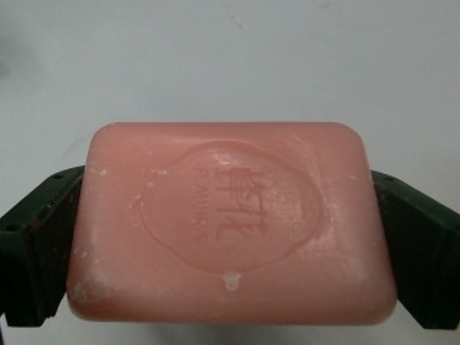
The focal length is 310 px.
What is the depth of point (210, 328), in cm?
13.8
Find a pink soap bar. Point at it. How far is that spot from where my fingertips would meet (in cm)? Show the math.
Where the fingertips would meet: pixel (216, 190), depth ≈ 11.2 cm
Pink soap bar: pixel (229, 232), depth ≈ 7.2 cm
Forward = object depth - fingertip depth = 7.2 - 11.2 = -4.0 cm
Right of the fingertips ≈ 0.0 cm
Down from the fingertips ≈ 0.7 cm
Total distance = √(forward² + right² + down²) = √((-4.0)² + 0.0² + 0.7²) = 4.1 cm
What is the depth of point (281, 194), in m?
0.075
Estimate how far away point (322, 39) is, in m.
0.224
